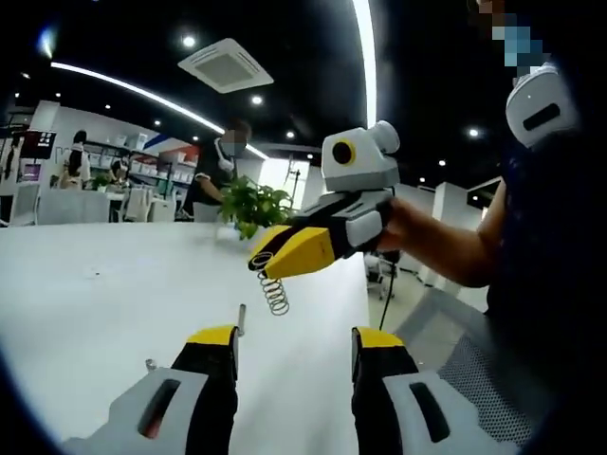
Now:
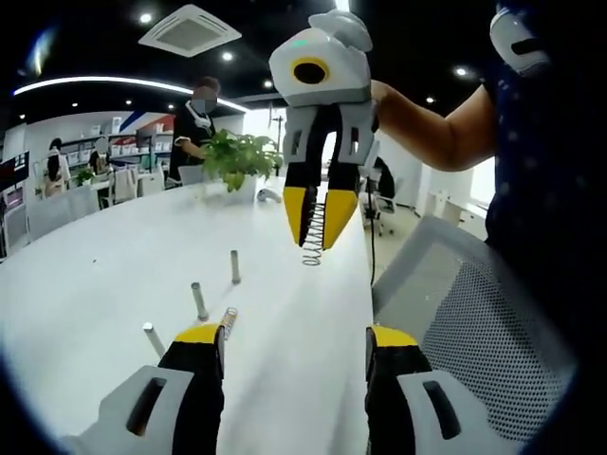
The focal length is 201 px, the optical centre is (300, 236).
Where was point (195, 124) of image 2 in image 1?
[219, 165]
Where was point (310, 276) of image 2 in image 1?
[313, 337]
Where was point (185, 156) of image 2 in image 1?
[202, 194]
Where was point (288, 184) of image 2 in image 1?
moved
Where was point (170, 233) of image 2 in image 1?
[177, 268]
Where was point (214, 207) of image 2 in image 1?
[225, 251]
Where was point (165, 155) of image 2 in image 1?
[181, 186]
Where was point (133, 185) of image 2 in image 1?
[145, 206]
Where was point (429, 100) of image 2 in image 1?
[441, 163]
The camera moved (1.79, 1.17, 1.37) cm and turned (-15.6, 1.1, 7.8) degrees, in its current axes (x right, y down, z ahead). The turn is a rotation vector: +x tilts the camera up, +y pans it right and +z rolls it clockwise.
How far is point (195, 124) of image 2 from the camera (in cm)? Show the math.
Match in image 1: (219, 165)
Lens distortion: too large to triangulate
Depth ≈ 107.8 cm
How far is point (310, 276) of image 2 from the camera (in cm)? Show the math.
Match in image 1: (313, 337)
Lens distortion: too large to triangulate
Depth ≈ 37.0 cm
